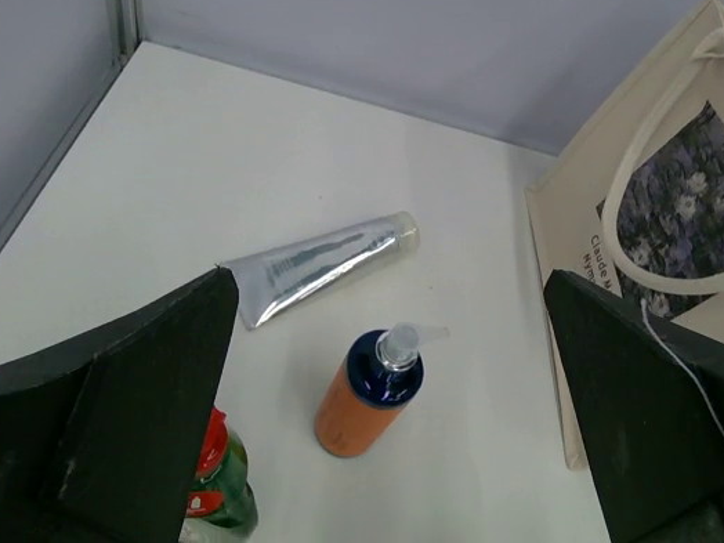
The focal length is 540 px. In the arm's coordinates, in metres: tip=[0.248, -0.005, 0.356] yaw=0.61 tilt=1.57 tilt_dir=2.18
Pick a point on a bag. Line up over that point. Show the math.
Bag: at (720, 203)
Going straight down, the gripper lands at: (265, 526)
Gap right in the picture ≈ 0.320 m
Gap up in the picture ≈ 0.222 m
Picture right, in the arm's axes = (cos(yaw), sin(yaw)) = (cos(0.61), sin(0.61)) = (0.820, 0.573)
Picture up, in the arm's axes = (-sin(yaw), cos(yaw)) = (-0.573, 0.820)
Move = gap right × picture right + gap up × picture up = 0.320 × (0.820, 0.573) + 0.222 × (-0.573, 0.820) = (0.135, 0.365) m
New position = tip + move = (0.248, -0.005) + (0.135, 0.365) = (0.383, 0.360) m
Distance to move = √(0.135² + 0.365²) = 0.389 m
Lined up already (within 0.02 m)? 0.389 ≥ 0.02, so no
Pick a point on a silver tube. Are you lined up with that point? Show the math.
Silver tube: at (275, 279)
Going straight down, the gripper lands at: (265, 526)
Gap right in the picture ≈ -0.026 m
Gap up in the picture ≈ 0.207 m
Picture right, in the arm's axes = (cos(yaw), sin(yaw)) = (cos(0.61), sin(0.61)) = (0.820, 0.573)
Picture up, in the arm's axes = (-sin(yaw), cos(yaw)) = (-0.573, 0.820)
Move = gap right × picture right + gap up × picture up = -0.026 × (0.820, 0.573) + 0.207 × (-0.573, 0.820) = (-0.140, 0.155) m
New position = tip + move = (0.248, -0.005) + (-0.140, 0.155) = (0.108, 0.150) m
Distance to move = √((-0.140)² + 0.155²) = 0.209 m
Lined up (within 0.02 m)? 0.209 ≥ 0.02, so no
